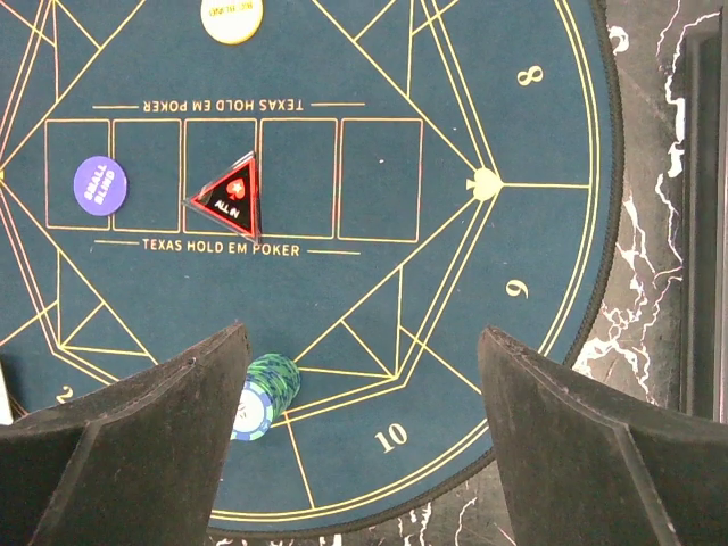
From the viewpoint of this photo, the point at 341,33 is 0.327 m away.
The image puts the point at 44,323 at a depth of 0.381 m.
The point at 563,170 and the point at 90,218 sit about 0.372 m from each other.
